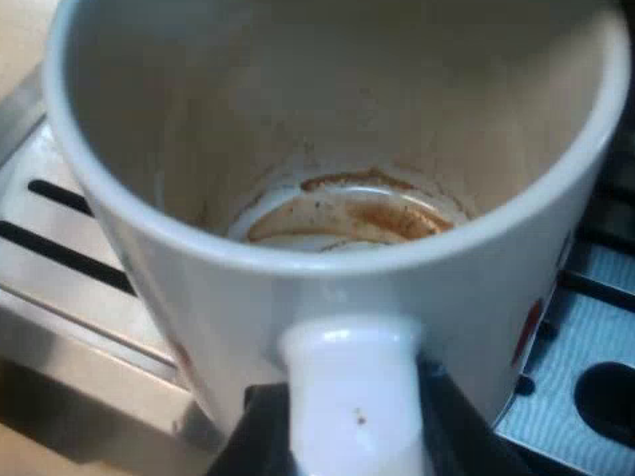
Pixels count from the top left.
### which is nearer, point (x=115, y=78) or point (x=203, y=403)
Point (x=115, y=78)

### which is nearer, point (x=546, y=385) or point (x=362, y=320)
Point (x=362, y=320)

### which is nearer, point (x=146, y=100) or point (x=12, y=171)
Point (x=146, y=100)

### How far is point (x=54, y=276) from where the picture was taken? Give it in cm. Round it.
21 cm

